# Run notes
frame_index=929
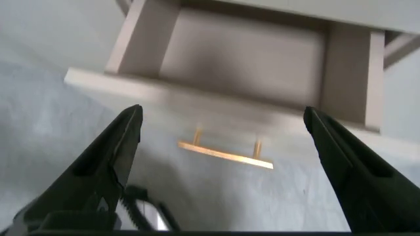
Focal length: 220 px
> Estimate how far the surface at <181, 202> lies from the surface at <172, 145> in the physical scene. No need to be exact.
19cm
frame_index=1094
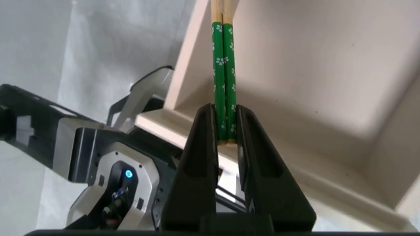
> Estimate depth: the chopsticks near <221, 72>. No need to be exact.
15cm
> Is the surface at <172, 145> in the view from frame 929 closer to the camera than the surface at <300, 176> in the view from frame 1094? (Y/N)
N
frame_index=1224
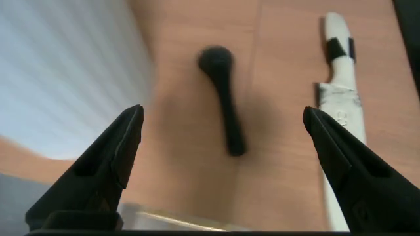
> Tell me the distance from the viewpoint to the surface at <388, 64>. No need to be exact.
30cm
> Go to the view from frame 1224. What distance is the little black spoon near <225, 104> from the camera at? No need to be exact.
25cm
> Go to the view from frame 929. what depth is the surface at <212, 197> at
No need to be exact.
72cm
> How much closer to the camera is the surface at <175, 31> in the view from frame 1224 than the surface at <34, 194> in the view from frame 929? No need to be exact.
43cm
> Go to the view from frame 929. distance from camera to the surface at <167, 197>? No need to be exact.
72cm
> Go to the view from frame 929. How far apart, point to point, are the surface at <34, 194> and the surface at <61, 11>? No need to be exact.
71cm
